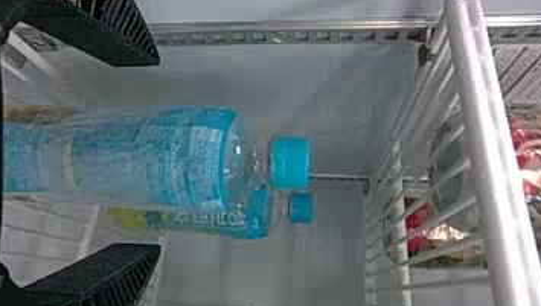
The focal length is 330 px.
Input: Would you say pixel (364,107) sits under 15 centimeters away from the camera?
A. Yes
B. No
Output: B
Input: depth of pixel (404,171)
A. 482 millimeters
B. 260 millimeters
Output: B
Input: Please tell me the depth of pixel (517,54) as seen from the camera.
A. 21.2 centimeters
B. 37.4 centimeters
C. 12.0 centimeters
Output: A
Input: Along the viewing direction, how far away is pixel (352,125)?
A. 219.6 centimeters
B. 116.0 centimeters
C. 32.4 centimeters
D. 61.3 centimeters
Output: C
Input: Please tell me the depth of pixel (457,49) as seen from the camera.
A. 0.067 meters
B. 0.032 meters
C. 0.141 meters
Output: C
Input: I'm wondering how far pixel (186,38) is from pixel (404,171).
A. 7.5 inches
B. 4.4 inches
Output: A
